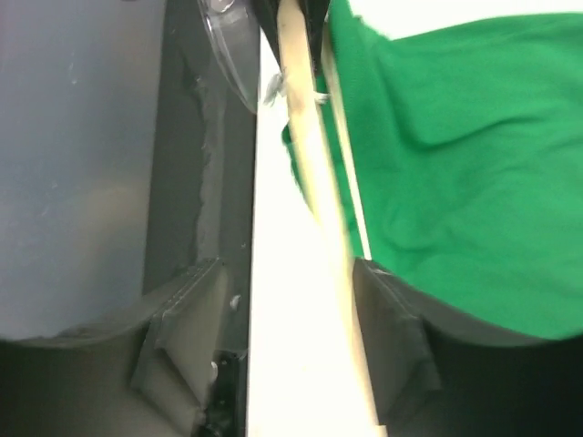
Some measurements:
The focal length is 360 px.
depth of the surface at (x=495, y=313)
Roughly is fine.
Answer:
It's 32 centimeters away.
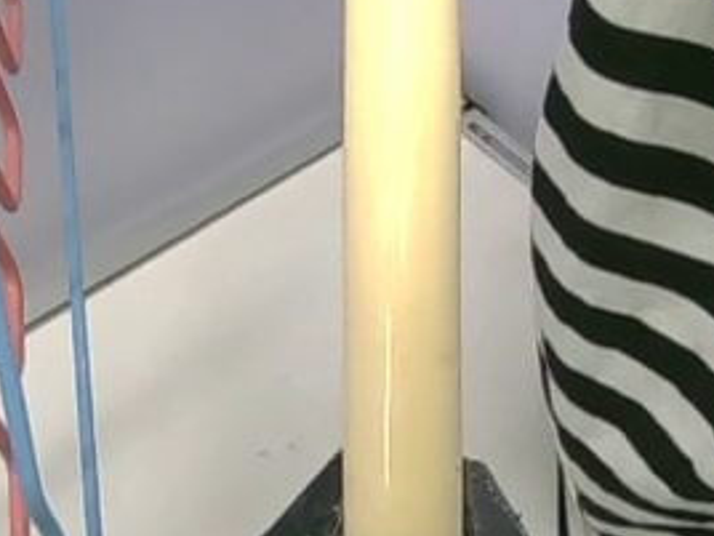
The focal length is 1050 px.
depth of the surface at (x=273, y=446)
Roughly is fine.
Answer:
It's 63 centimeters away.
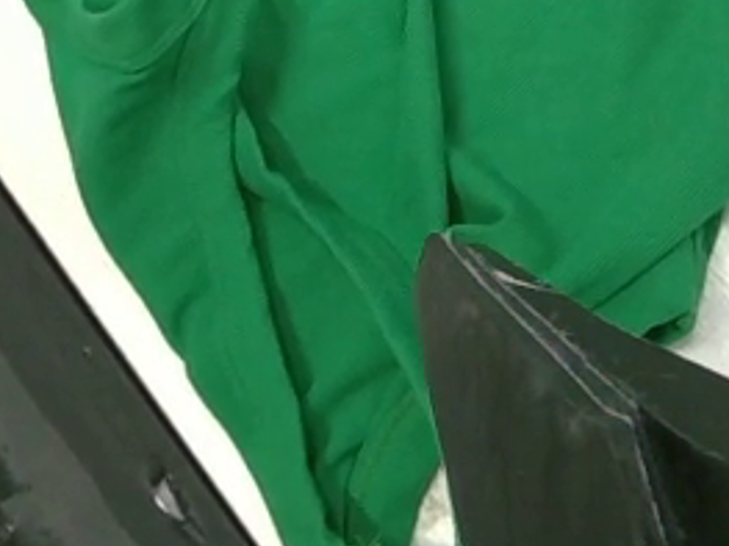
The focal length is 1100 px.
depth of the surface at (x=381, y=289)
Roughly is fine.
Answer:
It's 37 centimeters away.
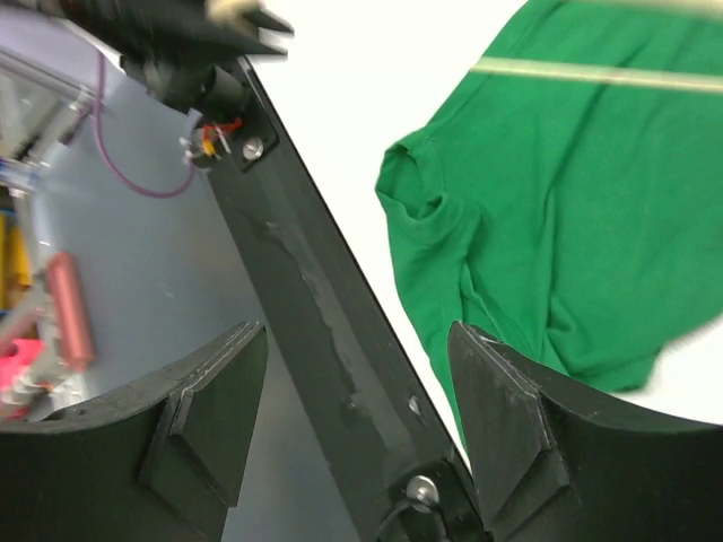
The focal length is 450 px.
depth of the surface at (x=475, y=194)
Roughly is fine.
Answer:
It's 42 centimeters away.
